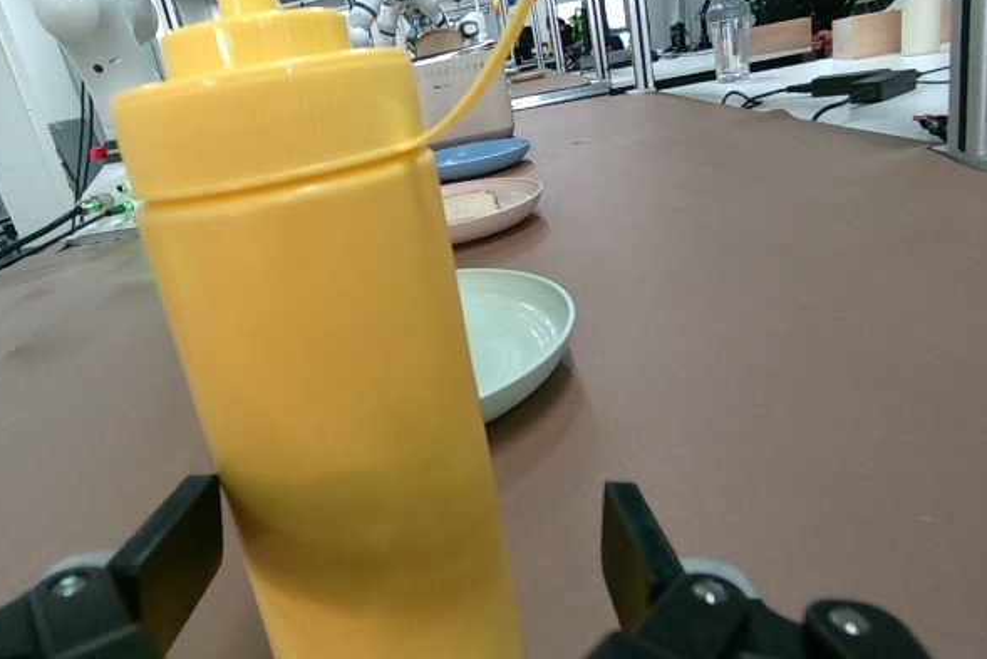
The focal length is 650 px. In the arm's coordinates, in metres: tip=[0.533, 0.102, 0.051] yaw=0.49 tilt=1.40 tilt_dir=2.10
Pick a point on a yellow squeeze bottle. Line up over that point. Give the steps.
Yellow squeeze bottle: at (325, 359)
Spot straight below the gripper: below the image
Error right in the image ~ 0.001 m
Error up in the image ~ -0.043 m (measured in the arm's xy plane; from this camera angle, the point appears above the landing spot)
Image right, in the arm's axes = (cos(yaw), sin(yaw)) = (cos(0.49), sin(0.49)) = (0.882, 0.471)
Image up, in the arm's axes = (-sin(yaw), cos(yaw)) = (-0.471, 0.882)
Move = error right * image right + error up * image up = 0.001 * (0.882, 0.471) + (-0.043) * (-0.471, 0.882) = (0.021, -0.037) m
New position = tip + move = (0.533, 0.102) + (0.021, -0.037) = (0.554, 0.065) m
Length of the move = sqrt(0.021**2 + (-0.037)**2) = 0.043 m
Lined up already (within 0.02 m)? 0.043 >= 0.02, so no
